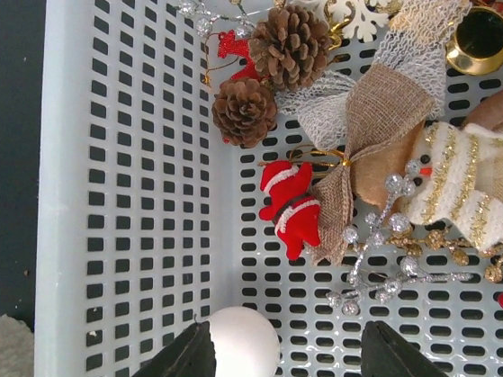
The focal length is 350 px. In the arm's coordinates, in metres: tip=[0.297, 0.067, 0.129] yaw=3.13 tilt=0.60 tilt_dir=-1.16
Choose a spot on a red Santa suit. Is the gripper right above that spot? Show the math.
Red Santa suit: at (294, 210)
Going straight down, the gripper lands at: (339, 292)
Offset right in the picture ≈ -0.022 m
Offset up in the picture ≈ 0.046 m
Picture right, in the arm's axes = (cos(yaw), sin(yaw)) = (cos(3.13), sin(3.13)) = (-1.000, 0.012)
Picture up, in the arm's axes = (-sin(yaw), cos(yaw)) = (-0.012, -1.000)
Move = offset right × picture right + offset up × picture up = -0.022 × (-1.000, 0.012) + 0.046 × (-0.012, -1.000) = (0.021, -0.046) m
Target = tip + move = (0.297, 0.067) + (0.021, -0.046) = (0.318, 0.021) m
Length of the move = √(0.021² + (-0.046)²) = 0.051 m
Lined up (within 0.02 m)? 0.051 ≥ 0.02, so no
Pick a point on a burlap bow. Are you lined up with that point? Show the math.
Burlap bow: at (388, 105)
Going straight down, the gripper lands at: (339, 292)
Offset right in the picture ≈ 0.030 m
Offset up in the picture ≈ 0.097 m
Picture right, in the arm's axes = (cos(yaw), sin(yaw)) = (cos(3.13), sin(3.13)) = (-1.000, 0.012)
Picture up, in the arm's axes = (-sin(yaw), cos(yaw)) = (-0.012, -1.000)
Move = offset right × picture right + offset up × picture up = 0.030 × (-1.000, 0.012) + 0.097 × (-0.012, -1.000) = (-0.031, -0.097) m
Target = tip + move = (0.297, 0.067) + (-0.031, -0.097) = (0.266, -0.030) m
Length of the move = √((-0.031)² + (-0.097)²) = 0.102 m
Lined up (within 0.02 m)? 0.102 ≥ 0.02, so no
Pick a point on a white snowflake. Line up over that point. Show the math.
White snowflake: at (364, 22)
Going straight down, the gripper lands at: (339, 292)
Offset right in the picture ≈ 0.019 m
Offset up in the picture ≈ 0.155 m
Picture right, in the arm's axes = (cos(yaw), sin(yaw)) = (cos(3.13), sin(3.13)) = (-1.000, 0.012)
Picture up, in the arm's axes = (-sin(yaw), cos(yaw)) = (-0.012, -1.000)
Move = offset right × picture right + offset up × picture up = 0.019 × (-1.000, 0.012) + 0.155 × (-0.012, -1.000) = (-0.021, -0.155) m
Target = tip + move = (0.297, 0.067) + (-0.021, -0.155) = (0.276, -0.088) m
Length of the move = √((-0.021)² + (-0.155)²) = 0.156 m
Already lined up (within 0.02 m)? 0.156 ≥ 0.02, so no
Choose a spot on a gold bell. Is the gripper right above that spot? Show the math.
Gold bell: at (478, 49)
Going straight down, the gripper lands at: (339, 292)
Offset right in the picture ≈ 0.076 m
Offset up in the picture ≈ 0.127 m
Picture right, in the arm's axes = (cos(yaw), sin(yaw)) = (cos(3.13), sin(3.13)) = (-1.000, 0.012)
Picture up, in the arm's axes = (-sin(yaw), cos(yaw)) = (-0.012, -1.000)
Move = offset right × picture right + offset up × picture up = 0.076 × (-1.000, 0.012) + 0.127 × (-0.012, -1.000) = (-0.078, -0.126) m
Target = tip + move = (0.297, 0.067) + (-0.078, -0.126) = (0.219, -0.059) m
Length of the move = √((-0.078)² + (-0.126)²) = 0.148 m
Lined up (within 0.02 m)? 0.148 ≥ 0.02, so no
